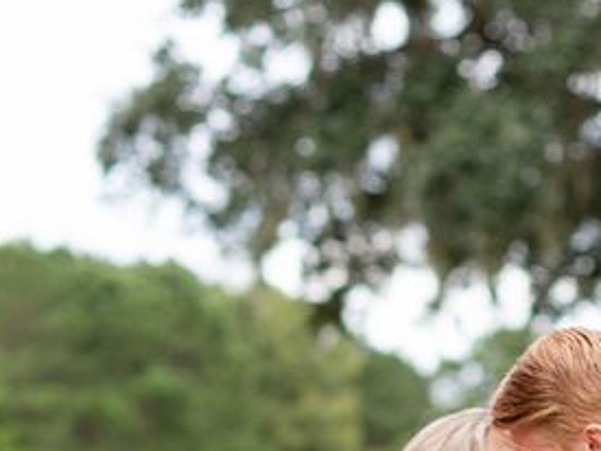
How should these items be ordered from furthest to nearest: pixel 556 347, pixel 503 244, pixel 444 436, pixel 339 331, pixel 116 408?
pixel 116 408 → pixel 339 331 → pixel 503 244 → pixel 444 436 → pixel 556 347

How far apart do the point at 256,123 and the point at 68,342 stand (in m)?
46.0

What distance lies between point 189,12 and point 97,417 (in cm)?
4510

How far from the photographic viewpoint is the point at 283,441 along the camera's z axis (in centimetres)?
6739

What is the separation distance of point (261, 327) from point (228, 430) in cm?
406

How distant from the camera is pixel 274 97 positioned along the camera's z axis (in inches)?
756

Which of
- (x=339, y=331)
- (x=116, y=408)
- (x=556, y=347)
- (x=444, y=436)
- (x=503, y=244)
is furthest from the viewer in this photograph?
(x=116, y=408)

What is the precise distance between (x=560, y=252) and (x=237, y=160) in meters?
3.19

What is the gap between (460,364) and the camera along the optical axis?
3106 inches

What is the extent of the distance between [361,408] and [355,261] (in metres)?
59.2

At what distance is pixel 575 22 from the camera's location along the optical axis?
17.6m

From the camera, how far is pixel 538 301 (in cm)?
1891

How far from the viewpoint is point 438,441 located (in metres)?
4.82

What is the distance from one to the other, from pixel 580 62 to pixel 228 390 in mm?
47719

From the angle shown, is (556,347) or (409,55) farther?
(409,55)

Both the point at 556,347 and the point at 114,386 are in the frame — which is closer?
the point at 556,347

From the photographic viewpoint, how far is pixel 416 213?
1771 centimetres

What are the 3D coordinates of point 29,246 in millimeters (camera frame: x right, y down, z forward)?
(-8877, 672, 67439)

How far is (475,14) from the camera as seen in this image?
18.5 meters

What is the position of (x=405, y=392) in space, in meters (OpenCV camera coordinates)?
(4.08, 6.49, 79.82)

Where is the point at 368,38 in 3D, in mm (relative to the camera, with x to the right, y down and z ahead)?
(625, -1725, 18835)

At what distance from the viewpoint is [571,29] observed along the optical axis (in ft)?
57.7

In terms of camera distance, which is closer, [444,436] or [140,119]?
[444,436]
